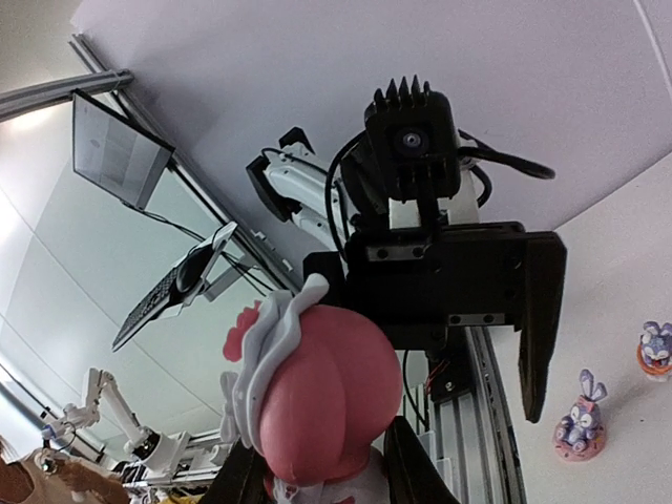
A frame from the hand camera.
closer to camera: the point at (440,124) or the toy located at (320,403)? Reply in plain English.
Answer:
Of the point at (440,124) and the toy located at (320,403), the camera is closer to the toy located at (320,403).
I'd like the distance from the camera to the point at (190,112). Reply in plain English.
Answer:
The point at (190,112) has a depth from the camera of 60.8 cm.
Say how far the toy located at (320,403) is from the point at (440,124). Reply in plain English.
Answer:
The toy located at (320,403) and the point at (440,124) are 11.9 cm apart.
How far does the point at (593,38) lie from the point of view of this shot? Reply in plain English.
Answer:
The image puts the point at (593,38) at a depth of 42.8 cm.
